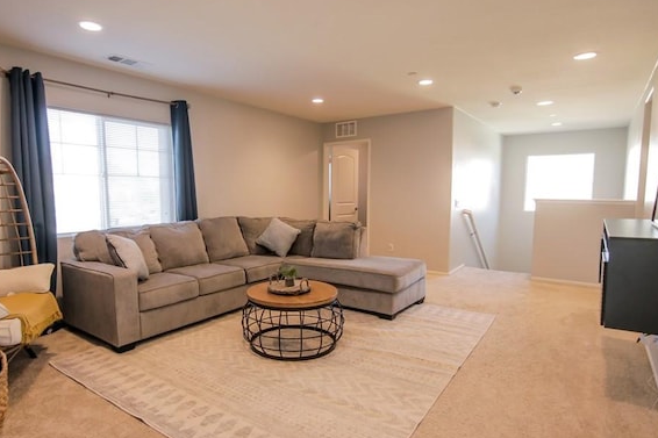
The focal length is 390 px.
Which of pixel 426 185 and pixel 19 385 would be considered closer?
pixel 19 385

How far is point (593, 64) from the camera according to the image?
3800 mm

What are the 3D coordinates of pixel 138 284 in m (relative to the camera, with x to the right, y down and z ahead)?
(-1.61, 0.55, 3.23)

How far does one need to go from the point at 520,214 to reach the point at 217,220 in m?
6.74

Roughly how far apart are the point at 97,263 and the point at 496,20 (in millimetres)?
3675

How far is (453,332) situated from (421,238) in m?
2.71

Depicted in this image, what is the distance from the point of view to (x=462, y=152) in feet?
19.9

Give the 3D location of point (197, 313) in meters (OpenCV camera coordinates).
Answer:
(-1.20, 0.86, 3.48)

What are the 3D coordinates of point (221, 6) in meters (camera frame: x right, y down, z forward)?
(-0.72, -1.41, 2.58)

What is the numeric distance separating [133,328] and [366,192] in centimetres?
497

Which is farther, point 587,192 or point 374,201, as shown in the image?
point 587,192

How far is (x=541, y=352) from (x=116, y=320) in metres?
3.26

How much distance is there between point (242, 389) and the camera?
94.3 inches

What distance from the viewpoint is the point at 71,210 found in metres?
3.74

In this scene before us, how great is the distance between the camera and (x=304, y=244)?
15.5 feet

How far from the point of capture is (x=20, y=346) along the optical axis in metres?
2.40

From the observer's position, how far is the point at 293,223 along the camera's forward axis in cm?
498

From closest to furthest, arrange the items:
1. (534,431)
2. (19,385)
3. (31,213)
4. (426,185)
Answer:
(534,431), (19,385), (31,213), (426,185)

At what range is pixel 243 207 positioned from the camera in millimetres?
5527

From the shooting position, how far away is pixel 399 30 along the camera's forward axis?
297cm

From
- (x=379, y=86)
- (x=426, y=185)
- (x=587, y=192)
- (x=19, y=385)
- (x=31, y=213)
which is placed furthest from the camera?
(x=587, y=192)

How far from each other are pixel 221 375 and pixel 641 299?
8.14 feet

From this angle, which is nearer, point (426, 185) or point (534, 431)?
point (534, 431)
